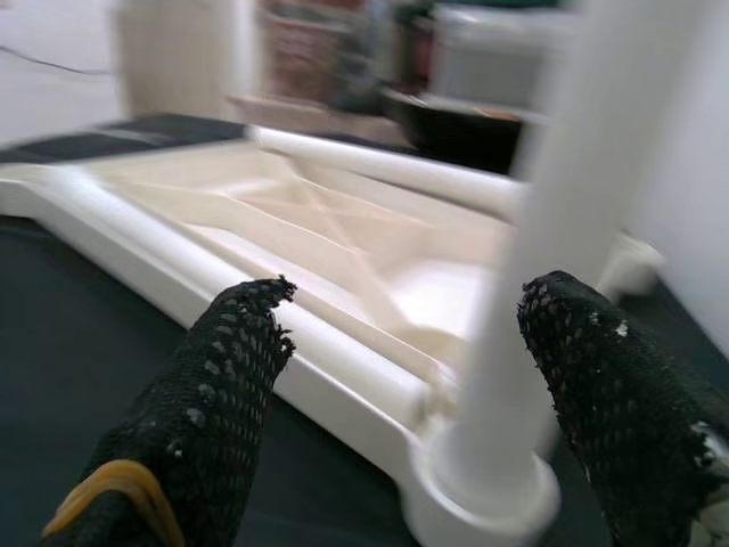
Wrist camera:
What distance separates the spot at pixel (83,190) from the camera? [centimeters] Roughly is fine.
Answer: 37 centimeters.
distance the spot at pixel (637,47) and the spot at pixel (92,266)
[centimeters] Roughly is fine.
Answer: 36 centimeters.
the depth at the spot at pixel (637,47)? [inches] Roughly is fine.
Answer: 4 inches.
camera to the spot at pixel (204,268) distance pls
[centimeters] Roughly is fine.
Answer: 29 centimeters.
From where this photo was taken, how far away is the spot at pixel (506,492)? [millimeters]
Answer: 169 millimeters.
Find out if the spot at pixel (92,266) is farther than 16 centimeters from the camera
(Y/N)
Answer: Y.
